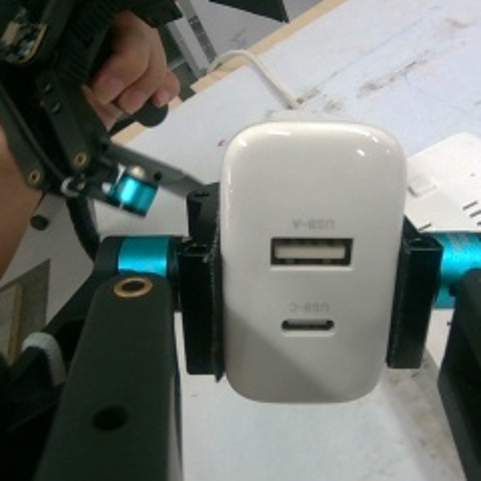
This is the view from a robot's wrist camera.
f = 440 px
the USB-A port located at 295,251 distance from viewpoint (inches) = 3.4
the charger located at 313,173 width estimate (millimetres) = 35
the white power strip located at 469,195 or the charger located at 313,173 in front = charger
